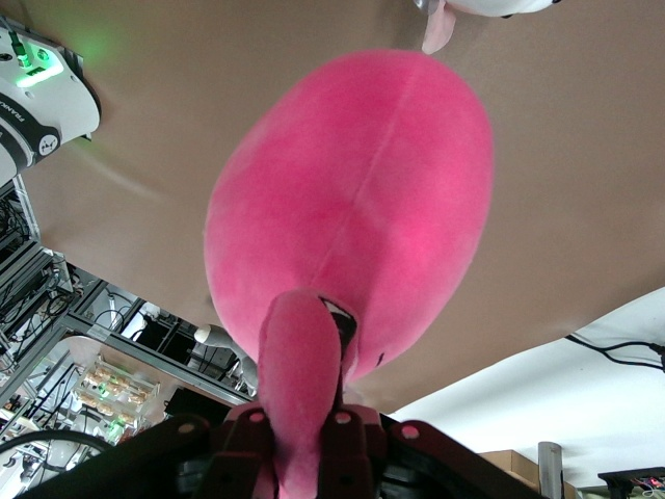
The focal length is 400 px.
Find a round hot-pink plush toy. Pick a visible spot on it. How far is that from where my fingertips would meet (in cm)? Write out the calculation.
Where the fingertips would meet: pixel (310, 406), depth ≈ 16.4 cm
Round hot-pink plush toy: pixel (349, 202), depth ≈ 18.0 cm
Forward = object depth − fingertip depth = 18.0 − 16.4 = 1.6 cm
Right of the fingertips ≈ 1.7 cm
Down from the fingertips ≈ -8.5 cm
Straight-line distance = √(forward² + right² + down²) = √(1.6² + 1.7² + (-8.5)²) = 8.8 cm
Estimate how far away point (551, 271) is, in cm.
67.4
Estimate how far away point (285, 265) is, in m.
0.178
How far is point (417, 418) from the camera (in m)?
1.288
